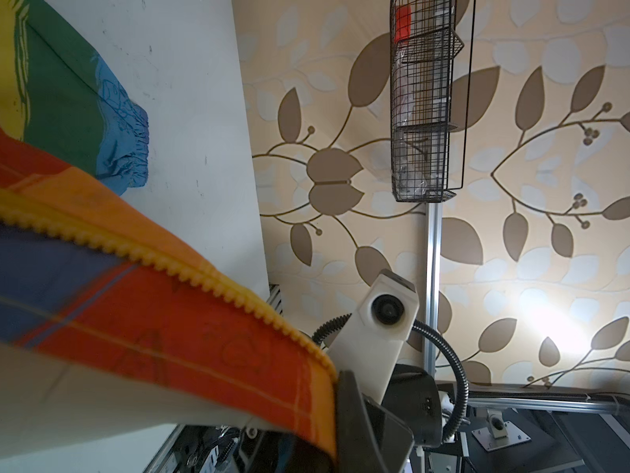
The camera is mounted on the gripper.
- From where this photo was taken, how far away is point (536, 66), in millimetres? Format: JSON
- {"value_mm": 491}
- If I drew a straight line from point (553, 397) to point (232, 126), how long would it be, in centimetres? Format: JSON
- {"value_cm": 97.2}
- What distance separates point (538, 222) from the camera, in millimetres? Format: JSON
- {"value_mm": 559}
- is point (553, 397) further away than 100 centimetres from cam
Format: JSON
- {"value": false}
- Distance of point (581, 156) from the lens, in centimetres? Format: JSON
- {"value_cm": 51.1}
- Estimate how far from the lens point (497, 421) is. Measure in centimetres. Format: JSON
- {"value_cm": 65.9}
